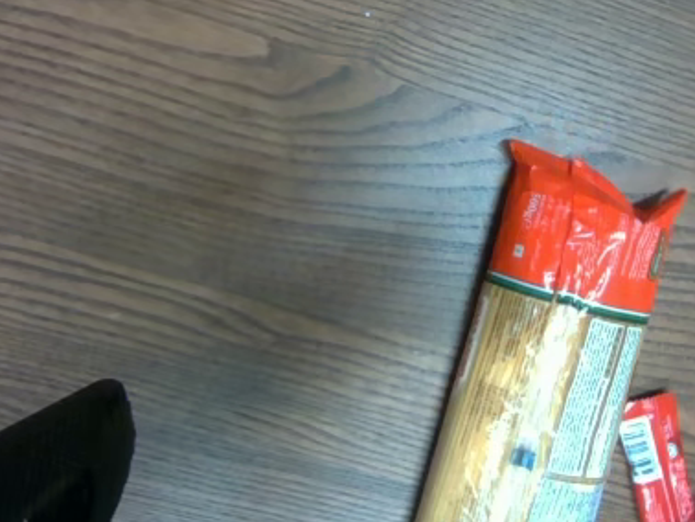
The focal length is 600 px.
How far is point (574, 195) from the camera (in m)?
0.280
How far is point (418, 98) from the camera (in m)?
0.299
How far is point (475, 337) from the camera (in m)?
0.288
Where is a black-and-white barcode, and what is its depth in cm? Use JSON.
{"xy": [637, 429], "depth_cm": 31.3}
